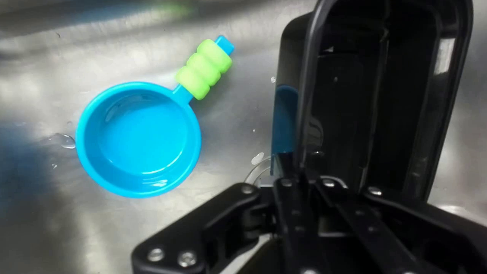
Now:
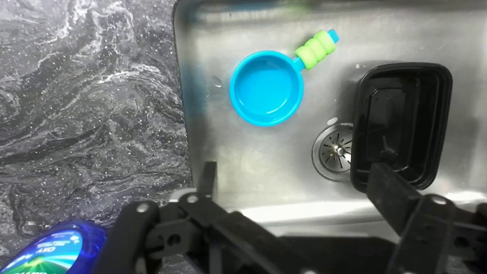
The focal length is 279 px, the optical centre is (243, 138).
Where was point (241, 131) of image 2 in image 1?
[128, 204]
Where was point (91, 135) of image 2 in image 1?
out of view
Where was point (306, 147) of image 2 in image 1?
hidden
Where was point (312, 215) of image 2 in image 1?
out of view
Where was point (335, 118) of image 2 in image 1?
[260, 153]
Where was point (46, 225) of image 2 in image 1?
out of view
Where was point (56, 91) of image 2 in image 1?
out of view
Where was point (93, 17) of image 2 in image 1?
out of view
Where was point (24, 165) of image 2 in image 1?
out of view
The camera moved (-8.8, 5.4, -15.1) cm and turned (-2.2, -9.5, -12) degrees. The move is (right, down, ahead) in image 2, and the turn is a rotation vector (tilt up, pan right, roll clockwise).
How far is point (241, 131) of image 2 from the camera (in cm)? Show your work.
In image 1: (128, 204)
Lens distortion: small
With the camera's turn undone = (128, 204) rotated by (2.2, 9.5, 12) degrees = (170, 170)
Shift in x = 170 − 241 = -71 px
Pixels from centre = 170 − 243 = -73 px
Depth = (focal length × move right − pixels from centre × move ahead) ÷ shift = (279 × (-8.8) − (-73) × (-15.1)) ÷ (-71) = (-2455.2 − 1102.3) ÷ (-71) = -3557.5 ÷ (-71) = 50.1 cm
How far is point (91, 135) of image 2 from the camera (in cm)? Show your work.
In image 1: out of view, so can't triangulate
Depth by eye ≈ 34.7 cm
